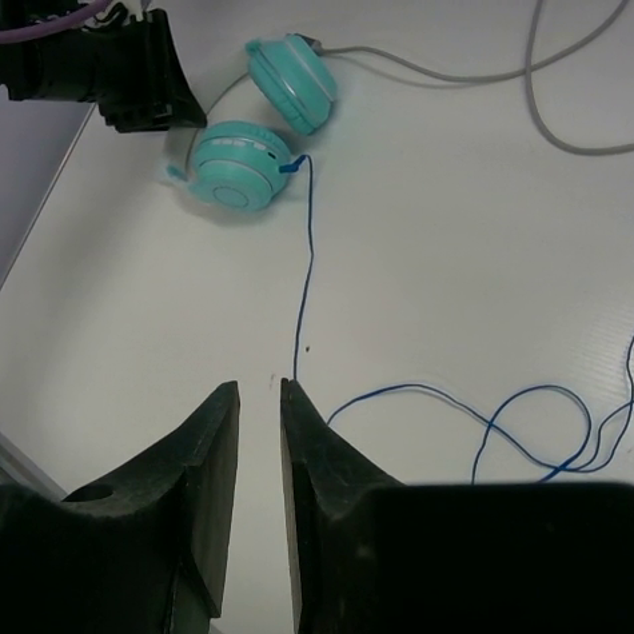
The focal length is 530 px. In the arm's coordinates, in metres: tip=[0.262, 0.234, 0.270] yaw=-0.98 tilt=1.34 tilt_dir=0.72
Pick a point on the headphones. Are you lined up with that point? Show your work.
Headphones: pixel (238, 167)
Going straight down, the gripper lands at: (451, 487)
Error right in the image ≈ -0.119 m
Error up in the image ≈ 0.255 m
Image right, in the arm's axes = (cos(yaw), sin(yaw)) = (cos(-0.98), sin(-0.98)) = (0.557, -0.830)
Image up, in the arm's axes = (-sin(yaw), cos(yaw)) = (0.830, 0.557)
Move = error right * image right + error up * image up = -0.119 * (0.557, -0.830) + 0.255 * (0.830, 0.557) = (0.145, 0.241) m
New position = tip + move = (0.262, 0.234) + (0.145, 0.241) = (0.407, 0.475) m
Distance to move = sqrt(0.145^2 + 0.241^2) = 0.281 m
Lined up (within 0.02 m)? 0.281 >= 0.02, so no
